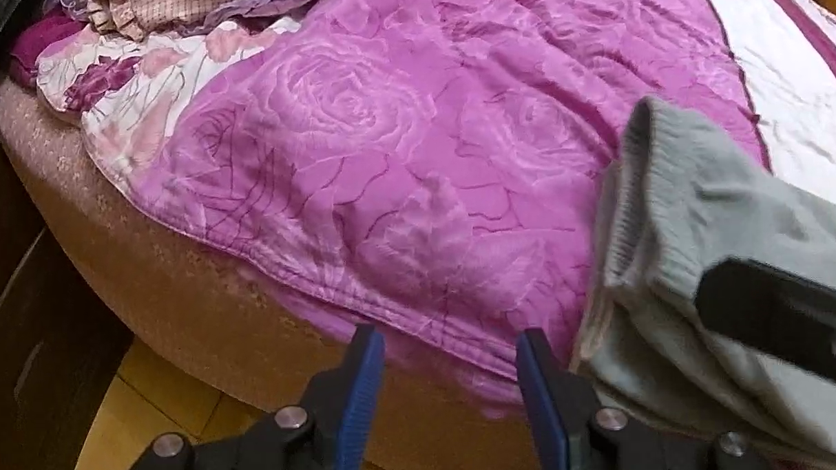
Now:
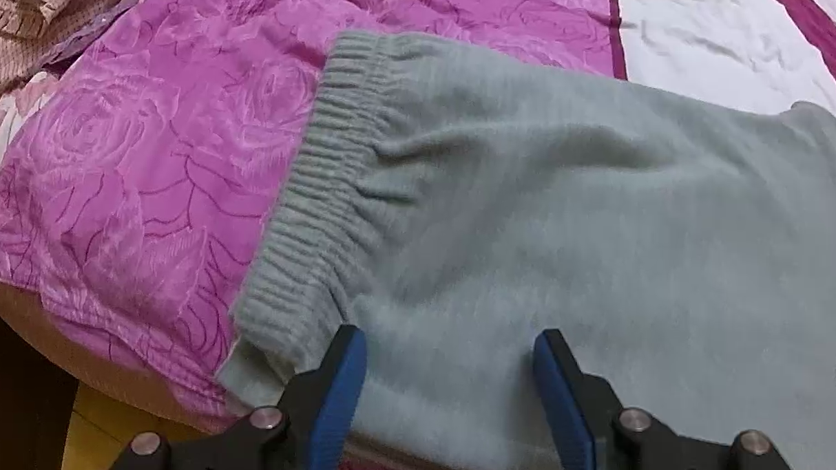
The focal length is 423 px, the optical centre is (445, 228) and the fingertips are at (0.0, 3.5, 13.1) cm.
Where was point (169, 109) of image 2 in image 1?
[427, 107]
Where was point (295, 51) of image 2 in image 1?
[545, 88]
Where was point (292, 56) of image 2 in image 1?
[542, 92]
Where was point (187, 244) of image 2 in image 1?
[523, 243]
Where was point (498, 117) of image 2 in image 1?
[751, 182]
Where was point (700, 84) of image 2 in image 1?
[813, 181]
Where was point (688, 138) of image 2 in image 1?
[819, 224]
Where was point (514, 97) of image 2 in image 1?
[753, 170]
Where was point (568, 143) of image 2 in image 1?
[779, 212]
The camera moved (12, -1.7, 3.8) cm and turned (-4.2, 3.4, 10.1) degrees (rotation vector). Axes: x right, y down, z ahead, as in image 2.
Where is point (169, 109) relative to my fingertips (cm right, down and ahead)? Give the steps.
Match in image 1: (427, 107)
Lens distortion: too large to triangulate
Depth by eye: about 19.7 cm
Right of the camera: about -15.7 cm
Down from the camera: about -6.8 cm
From the fingertips = (right, down, depth) - fingertips = (-15.7, -6.8, 19.7) - (0.0, 3.5, 13.1) = (-15.7, -10.3, 6.6) cm
If I closed now, would that point be between the fingertips? no
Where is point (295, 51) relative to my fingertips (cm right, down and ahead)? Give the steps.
Match in image 1: (545, 88)
Lens distortion: too large to triangulate
Depth by eye: about 22.5 cm
Right of the camera: about -8.9 cm
Down from the camera: about -10.5 cm
From the fingertips = (right, down, depth) - fingertips = (-8.9, -10.5, 22.5) - (0.0, 3.5, 13.1) = (-8.9, -14.0, 9.4) cm
If I closed now, would that point be between the fingertips? no
